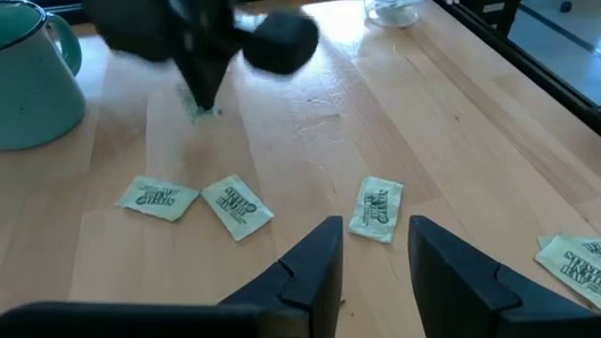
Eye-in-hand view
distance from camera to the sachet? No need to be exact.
293 mm or so.
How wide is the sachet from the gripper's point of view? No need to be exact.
My estimate is 35 mm.
